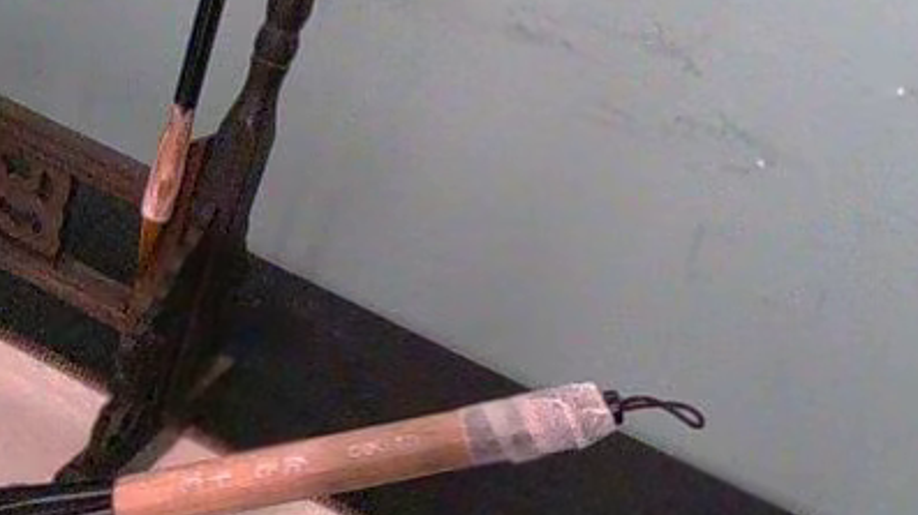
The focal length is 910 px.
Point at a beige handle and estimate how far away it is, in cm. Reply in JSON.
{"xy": [563, 419], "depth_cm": 20.1}
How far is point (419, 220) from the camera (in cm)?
46.4
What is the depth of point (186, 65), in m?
0.26
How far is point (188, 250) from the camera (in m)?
0.28
